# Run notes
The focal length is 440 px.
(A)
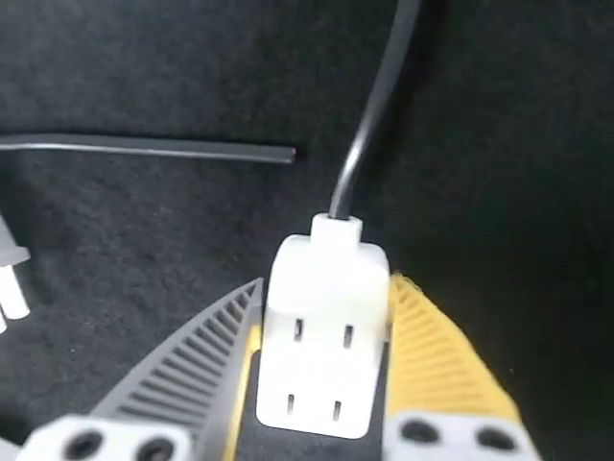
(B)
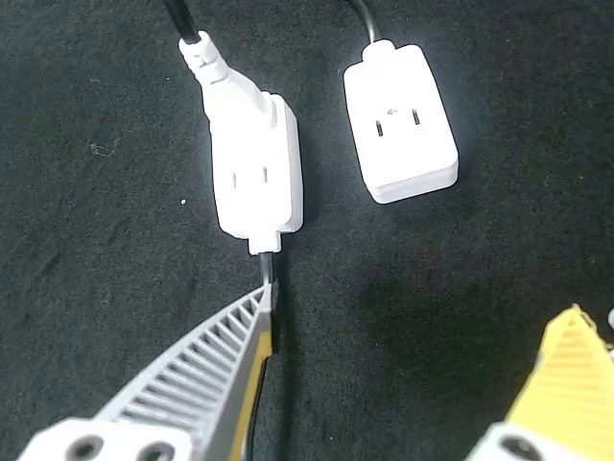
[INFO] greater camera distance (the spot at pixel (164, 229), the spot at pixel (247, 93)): the spot at pixel (164, 229)
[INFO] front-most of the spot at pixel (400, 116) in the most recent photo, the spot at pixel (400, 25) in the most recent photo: the spot at pixel (400, 116) in the most recent photo
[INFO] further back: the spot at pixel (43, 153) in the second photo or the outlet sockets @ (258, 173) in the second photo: the spot at pixel (43, 153) in the second photo
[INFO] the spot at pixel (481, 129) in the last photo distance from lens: 0.157 m
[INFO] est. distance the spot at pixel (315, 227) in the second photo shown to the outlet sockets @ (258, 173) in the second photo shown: 0.030 m
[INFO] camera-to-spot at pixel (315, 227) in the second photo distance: 0.165 m
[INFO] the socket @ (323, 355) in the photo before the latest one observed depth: 0.107 m
